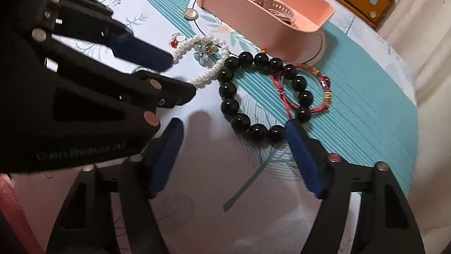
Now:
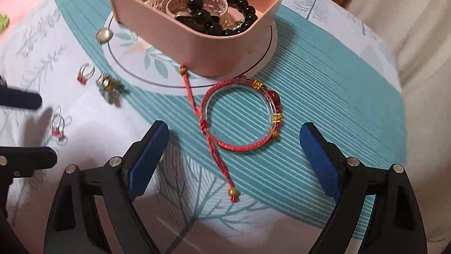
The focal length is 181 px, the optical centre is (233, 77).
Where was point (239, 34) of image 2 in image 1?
[310, 32]
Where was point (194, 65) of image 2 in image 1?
[272, 50]
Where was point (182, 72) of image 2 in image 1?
[262, 53]
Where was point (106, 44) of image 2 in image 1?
[193, 21]
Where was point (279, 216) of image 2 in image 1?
hidden
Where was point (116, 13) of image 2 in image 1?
out of view
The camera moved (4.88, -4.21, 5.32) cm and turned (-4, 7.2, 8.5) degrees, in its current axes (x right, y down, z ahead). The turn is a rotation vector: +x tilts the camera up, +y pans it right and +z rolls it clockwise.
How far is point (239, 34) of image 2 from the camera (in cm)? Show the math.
Same point in image 1: (310, 32)
Lens distortion: too large to triangulate
Depth ~ 13.0 cm
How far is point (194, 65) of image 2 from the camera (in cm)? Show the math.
Same point in image 1: (272, 50)
Lens distortion: small
With the camera's turn undone = (272, 50) rotated by (4, -7.2, -8.5) degrees = (244, 34)
Shift in x = 244 - 194 = 50 px
Pixels from centre = 244 - 233 = 11 px
Depth = (focal length * move right - pixels from centre * move ahead) / shift = (181 * 4.88 - 11 * 5.32) / 50 = (883.28 - 58.52) / 50 = 824.76 / 50 = 16.5 cm
